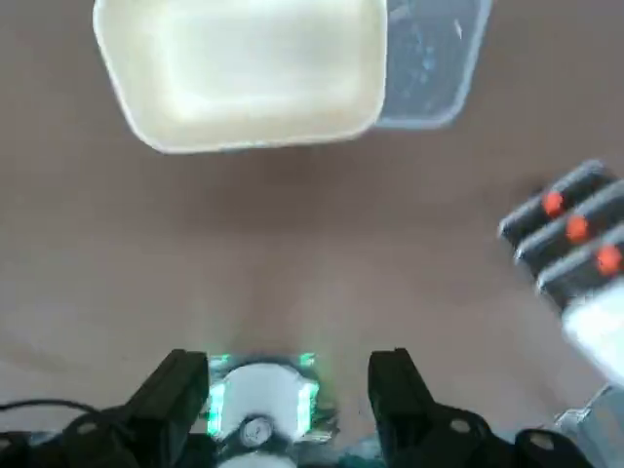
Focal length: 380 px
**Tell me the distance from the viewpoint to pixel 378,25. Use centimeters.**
Estimated at 26.6 cm.

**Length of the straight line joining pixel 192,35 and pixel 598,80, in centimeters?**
Close to 39.0 cm.

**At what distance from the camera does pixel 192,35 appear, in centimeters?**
Roughly 30.3 cm from the viewpoint.

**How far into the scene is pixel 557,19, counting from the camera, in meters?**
Maybe 0.342 m.

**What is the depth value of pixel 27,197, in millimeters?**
Its depth is about 438 mm.

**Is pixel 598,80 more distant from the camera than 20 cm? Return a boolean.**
true

